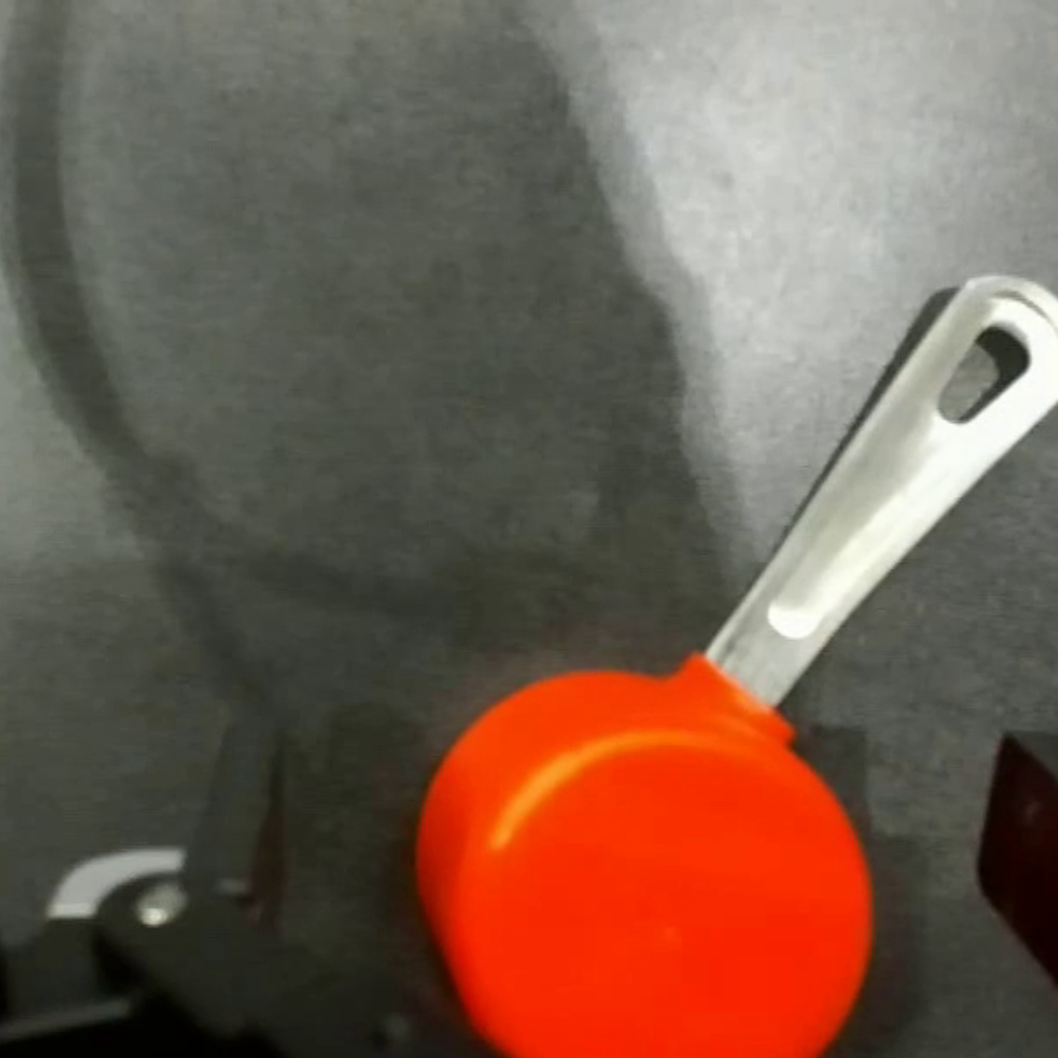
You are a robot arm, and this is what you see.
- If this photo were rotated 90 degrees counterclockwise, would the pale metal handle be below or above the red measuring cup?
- Above
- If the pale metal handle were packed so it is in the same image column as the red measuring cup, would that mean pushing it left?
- Yes
